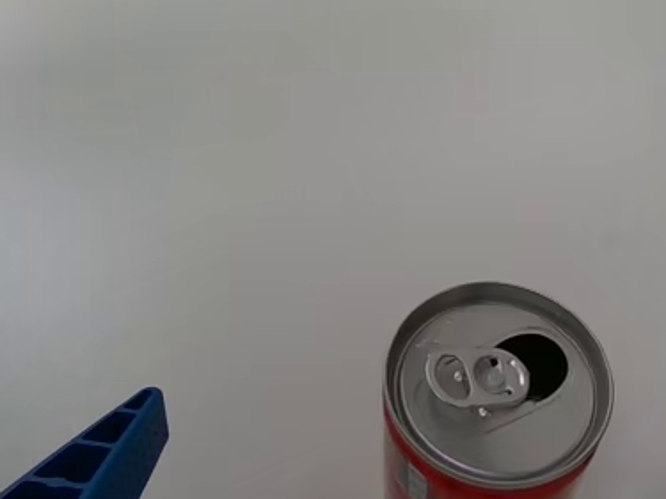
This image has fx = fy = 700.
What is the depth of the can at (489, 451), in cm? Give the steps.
Real size ≈ 4.6 cm
Edges: (384, 401), (573, 492)
Size in the image = sqrt((573 - 384)^2 + (492 - 401)^2) = 210 px
Distance from the camera = focal length * real size / size in the image = 700 * 4.6 / 210 = 15.3 cm
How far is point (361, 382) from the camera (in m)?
0.271
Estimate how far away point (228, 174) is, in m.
0.350
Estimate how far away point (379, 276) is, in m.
0.308
